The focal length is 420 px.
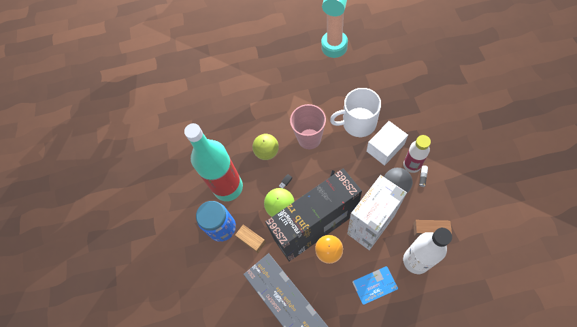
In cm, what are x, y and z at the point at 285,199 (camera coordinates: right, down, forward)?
(-0.7, 8.3, 94.9)

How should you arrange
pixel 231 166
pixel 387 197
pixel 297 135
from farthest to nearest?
pixel 297 135 → pixel 231 166 → pixel 387 197

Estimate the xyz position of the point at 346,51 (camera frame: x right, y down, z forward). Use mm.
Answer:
(164, -316, 1175)

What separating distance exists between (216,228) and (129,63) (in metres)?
0.629

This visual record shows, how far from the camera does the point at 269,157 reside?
40.35 inches

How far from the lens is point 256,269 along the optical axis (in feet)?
2.456

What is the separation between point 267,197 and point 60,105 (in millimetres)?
686

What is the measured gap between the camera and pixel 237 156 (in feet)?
3.521

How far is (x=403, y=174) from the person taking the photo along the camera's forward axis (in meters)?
0.947

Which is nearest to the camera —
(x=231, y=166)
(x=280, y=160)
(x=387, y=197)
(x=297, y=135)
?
(x=387, y=197)

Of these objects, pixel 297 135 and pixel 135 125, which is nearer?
pixel 297 135

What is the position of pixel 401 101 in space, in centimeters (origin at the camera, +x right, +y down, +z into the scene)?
(29.7, -16.4, 109.7)

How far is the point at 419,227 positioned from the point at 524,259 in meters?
0.235

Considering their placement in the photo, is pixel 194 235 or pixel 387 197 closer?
pixel 387 197

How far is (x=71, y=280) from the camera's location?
981 mm

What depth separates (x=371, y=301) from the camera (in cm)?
90.7

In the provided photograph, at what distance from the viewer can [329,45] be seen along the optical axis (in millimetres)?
1144

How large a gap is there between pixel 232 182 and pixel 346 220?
281 millimetres

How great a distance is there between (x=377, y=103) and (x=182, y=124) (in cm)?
51.8

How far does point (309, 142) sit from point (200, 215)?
314 millimetres

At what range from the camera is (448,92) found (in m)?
1.095

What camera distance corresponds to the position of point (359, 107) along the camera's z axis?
109.1 centimetres
